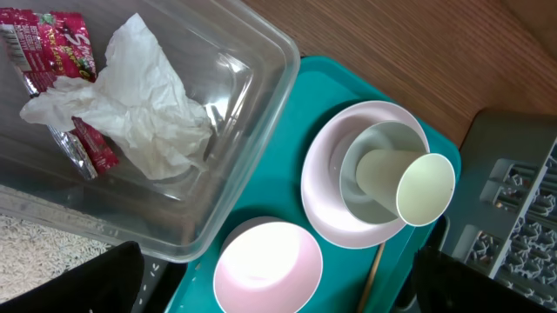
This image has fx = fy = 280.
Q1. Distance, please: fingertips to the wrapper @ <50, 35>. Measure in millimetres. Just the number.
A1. 250

